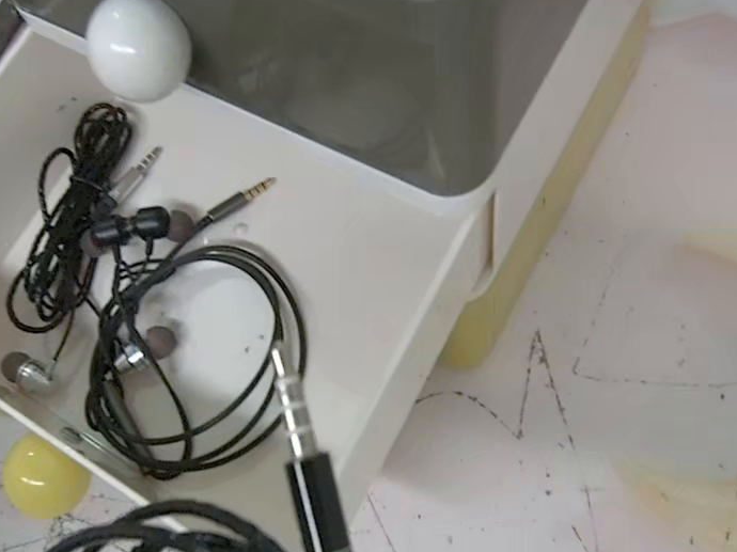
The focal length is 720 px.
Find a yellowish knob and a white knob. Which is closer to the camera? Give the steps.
Yellowish knob: at (42, 479), depth ≈ 23.7 cm
White knob: at (135, 26), depth ≈ 19.4 cm
Comparison: 19.4 < 23.7
Answer: white knob
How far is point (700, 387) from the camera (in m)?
0.323
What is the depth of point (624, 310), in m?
0.341
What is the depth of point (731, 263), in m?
0.341
